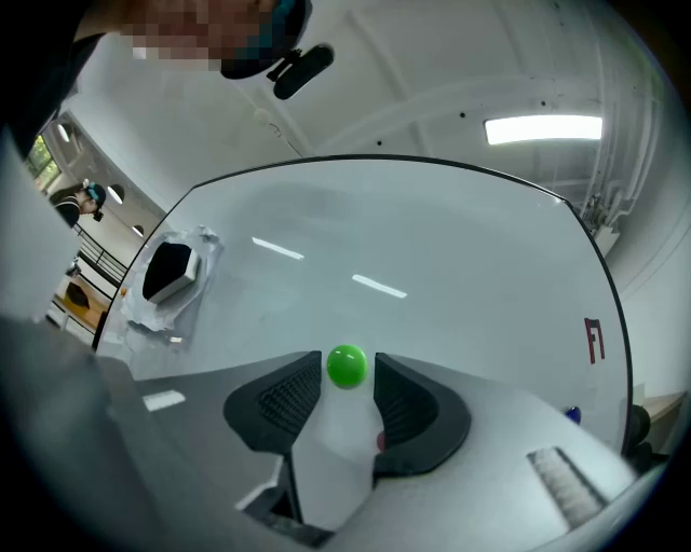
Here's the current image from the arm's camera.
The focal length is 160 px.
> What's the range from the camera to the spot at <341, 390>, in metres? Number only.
0.105
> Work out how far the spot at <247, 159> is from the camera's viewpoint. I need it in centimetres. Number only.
212.2
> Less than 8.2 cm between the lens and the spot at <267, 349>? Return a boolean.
False
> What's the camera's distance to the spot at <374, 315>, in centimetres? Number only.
13.2
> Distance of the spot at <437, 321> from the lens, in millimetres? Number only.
121
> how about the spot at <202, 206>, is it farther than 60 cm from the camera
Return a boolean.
False
